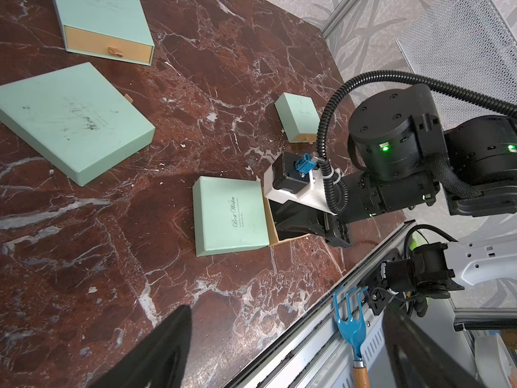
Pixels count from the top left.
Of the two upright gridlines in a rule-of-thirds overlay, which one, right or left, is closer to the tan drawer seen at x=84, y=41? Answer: Left
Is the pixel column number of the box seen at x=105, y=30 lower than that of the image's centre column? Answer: Yes
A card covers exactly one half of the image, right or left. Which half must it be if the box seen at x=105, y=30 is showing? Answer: Right
